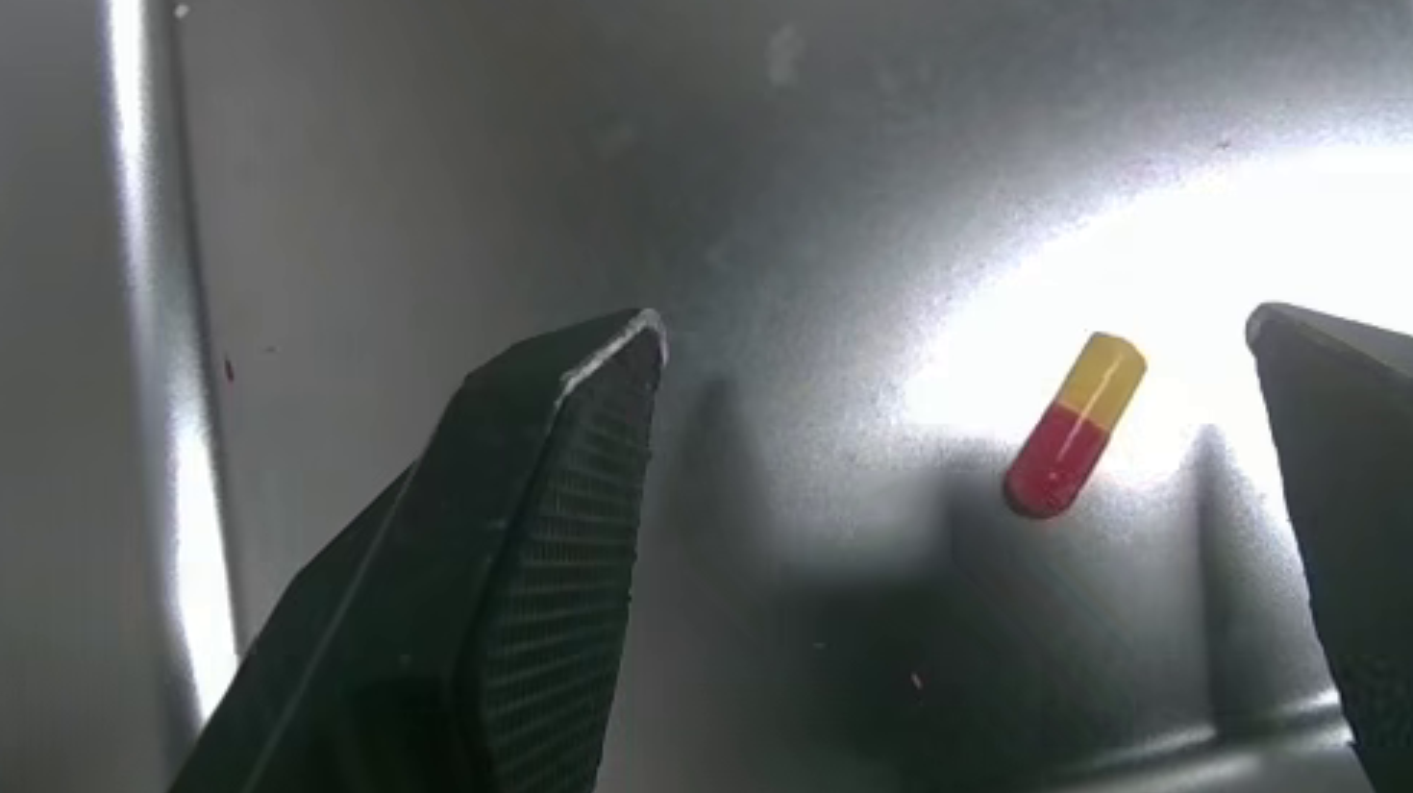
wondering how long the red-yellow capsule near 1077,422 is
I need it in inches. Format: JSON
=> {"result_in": 0.8}
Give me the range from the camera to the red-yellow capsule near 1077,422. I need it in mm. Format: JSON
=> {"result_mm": 118}
